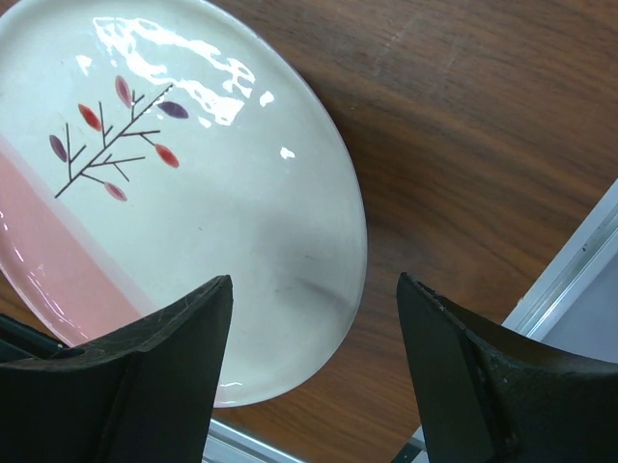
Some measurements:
The plate near (172, 159) is on the left or the right of the end effector? Return JSON.
=> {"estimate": "left"}
How far forward along the tool axis does the plate near (172, 159) sit relative to the gripper's fingertips? Give it in centimeters. No need to be exact. Return JSON.
=> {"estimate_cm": 5}
